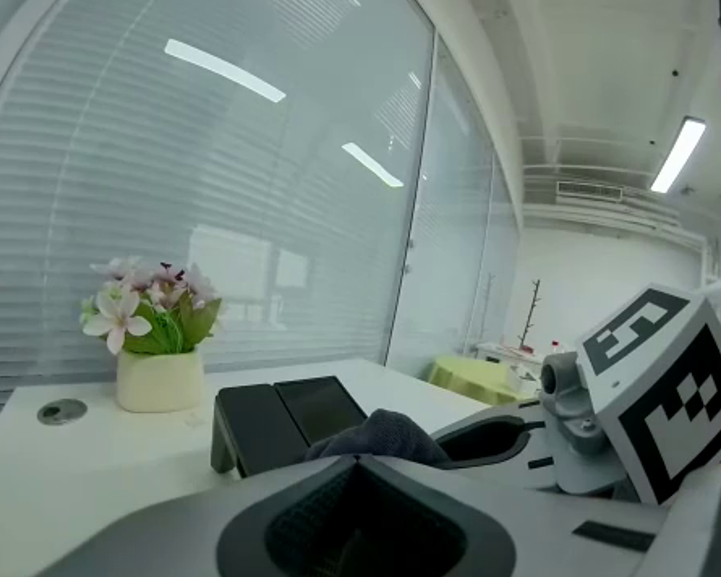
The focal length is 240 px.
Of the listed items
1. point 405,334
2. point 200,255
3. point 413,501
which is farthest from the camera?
point 405,334

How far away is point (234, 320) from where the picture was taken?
456mm

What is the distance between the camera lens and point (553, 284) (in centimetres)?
284.4

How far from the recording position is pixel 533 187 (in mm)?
3003

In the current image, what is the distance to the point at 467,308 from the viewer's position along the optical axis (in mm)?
1586

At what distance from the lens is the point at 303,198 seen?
56.1cm

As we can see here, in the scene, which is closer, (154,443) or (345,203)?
(154,443)

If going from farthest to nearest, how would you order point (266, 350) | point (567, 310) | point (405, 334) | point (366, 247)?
point (567, 310) > point (405, 334) > point (366, 247) > point (266, 350)

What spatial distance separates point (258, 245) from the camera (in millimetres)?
489

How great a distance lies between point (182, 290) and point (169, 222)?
155 millimetres

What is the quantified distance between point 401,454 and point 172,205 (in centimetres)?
48.0

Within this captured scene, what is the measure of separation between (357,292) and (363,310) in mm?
69

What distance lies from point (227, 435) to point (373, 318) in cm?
69.7

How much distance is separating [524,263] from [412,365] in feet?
9.791

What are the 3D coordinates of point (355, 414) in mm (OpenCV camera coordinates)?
(-4, 110, 198)

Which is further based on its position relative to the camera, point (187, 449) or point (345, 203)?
point (345, 203)

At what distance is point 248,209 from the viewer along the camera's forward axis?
46.5 centimetres

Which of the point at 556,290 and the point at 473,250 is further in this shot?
the point at 556,290

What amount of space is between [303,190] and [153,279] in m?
0.384

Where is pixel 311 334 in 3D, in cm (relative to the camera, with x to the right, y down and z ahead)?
(-12.5, 11.7, 61.4)

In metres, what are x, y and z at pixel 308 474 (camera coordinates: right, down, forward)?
(-0.019, 0.067, 0.073)

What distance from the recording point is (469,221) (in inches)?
55.47

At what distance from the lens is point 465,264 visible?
1.437 meters
